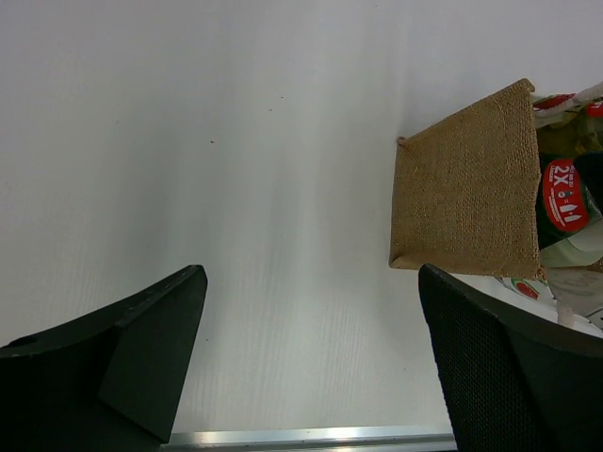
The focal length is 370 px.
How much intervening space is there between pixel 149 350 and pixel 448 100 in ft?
1.368

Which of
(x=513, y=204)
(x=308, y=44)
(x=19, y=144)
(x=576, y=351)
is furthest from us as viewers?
(x=308, y=44)

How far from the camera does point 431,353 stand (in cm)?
39.2

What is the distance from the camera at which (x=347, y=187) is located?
0.374m

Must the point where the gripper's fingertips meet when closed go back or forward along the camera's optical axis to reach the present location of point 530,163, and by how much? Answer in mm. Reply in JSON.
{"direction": "forward", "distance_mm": 105}

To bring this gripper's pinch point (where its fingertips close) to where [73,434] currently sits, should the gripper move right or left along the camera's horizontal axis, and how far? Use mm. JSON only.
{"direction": "left", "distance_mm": 48}

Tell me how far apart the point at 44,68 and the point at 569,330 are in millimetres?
387

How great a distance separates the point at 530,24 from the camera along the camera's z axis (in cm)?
46.1

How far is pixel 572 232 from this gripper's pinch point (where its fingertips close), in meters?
0.203

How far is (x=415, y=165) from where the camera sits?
1.217 ft

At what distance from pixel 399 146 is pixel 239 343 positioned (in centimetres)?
25.5

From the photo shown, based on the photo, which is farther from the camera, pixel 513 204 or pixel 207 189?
pixel 207 189

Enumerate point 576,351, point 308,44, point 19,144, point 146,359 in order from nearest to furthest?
point 576,351
point 146,359
point 19,144
point 308,44

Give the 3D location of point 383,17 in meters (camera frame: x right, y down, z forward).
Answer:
(0.085, -0.229, 0.400)

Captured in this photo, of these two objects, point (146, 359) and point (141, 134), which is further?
point (141, 134)

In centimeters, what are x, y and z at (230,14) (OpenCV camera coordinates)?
(-7.3, -20.4, 35.1)

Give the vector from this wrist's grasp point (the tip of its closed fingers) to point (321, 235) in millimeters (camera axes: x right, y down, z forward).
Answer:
(14, -10, 214)

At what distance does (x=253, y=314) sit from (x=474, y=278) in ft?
0.825

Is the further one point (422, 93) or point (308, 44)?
point (422, 93)

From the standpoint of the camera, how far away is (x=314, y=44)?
374 mm

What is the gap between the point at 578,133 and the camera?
0.900 ft

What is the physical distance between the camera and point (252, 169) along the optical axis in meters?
0.347

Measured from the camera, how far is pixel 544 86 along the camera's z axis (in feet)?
1.514

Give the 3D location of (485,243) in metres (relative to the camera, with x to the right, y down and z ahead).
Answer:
(0.139, 0.013, 0.283)

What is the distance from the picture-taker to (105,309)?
99mm

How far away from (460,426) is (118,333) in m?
0.098

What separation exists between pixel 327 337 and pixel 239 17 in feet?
1.058
